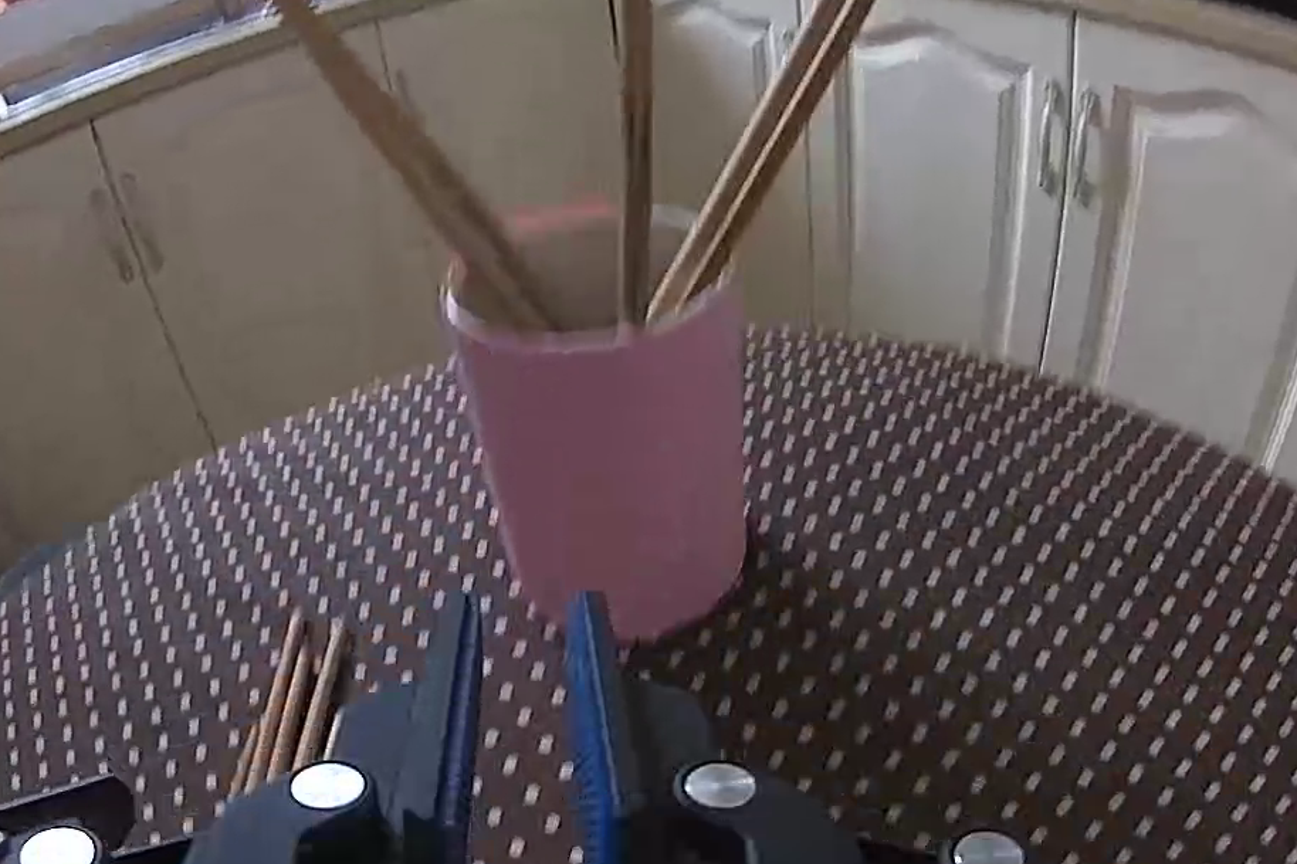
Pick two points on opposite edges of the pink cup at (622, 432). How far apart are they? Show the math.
Actual size: about 13.2 cm
Edges: (569, 211), (670, 630)
Apparent size = sqrt((670 - 569)^2 + (630 - 211)^2) = 431 px
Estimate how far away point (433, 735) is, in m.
0.091
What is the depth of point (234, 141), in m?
1.112
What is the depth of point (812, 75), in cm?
19.5
